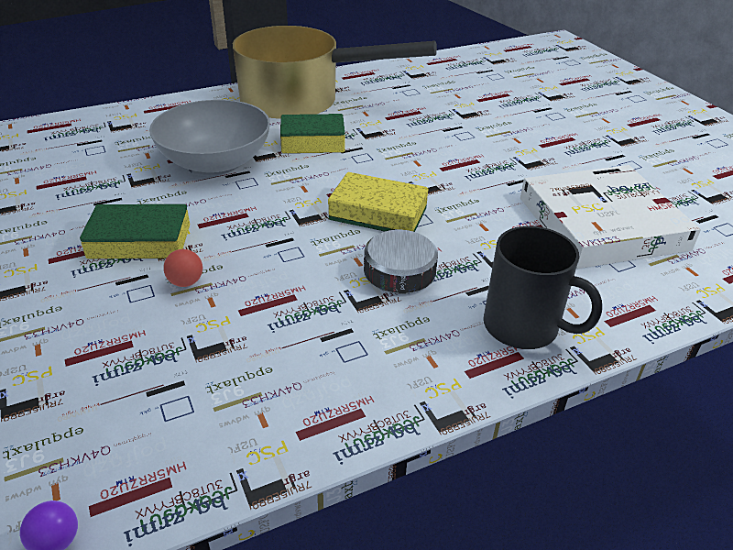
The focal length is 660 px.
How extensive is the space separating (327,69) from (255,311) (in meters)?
0.514

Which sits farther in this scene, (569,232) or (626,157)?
(626,157)

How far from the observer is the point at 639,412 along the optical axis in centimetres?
158.8

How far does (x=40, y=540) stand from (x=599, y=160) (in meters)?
0.864

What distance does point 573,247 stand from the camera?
66.0 cm

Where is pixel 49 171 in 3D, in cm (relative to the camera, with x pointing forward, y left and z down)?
(94.2, 45.1, -14.7)

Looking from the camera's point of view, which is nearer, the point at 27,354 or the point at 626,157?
the point at 27,354

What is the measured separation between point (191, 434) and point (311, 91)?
0.650 m

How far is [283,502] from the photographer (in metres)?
0.544

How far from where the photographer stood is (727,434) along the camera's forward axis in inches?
60.72

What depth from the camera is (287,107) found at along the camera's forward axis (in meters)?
1.072

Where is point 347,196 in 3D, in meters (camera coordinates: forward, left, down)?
(0.846, 0.024, -0.100)

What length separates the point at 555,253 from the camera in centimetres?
68.9

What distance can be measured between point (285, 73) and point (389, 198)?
1.076 feet

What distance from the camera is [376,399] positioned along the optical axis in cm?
63.1

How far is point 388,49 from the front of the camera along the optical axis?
1.041 metres

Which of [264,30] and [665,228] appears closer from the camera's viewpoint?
[665,228]
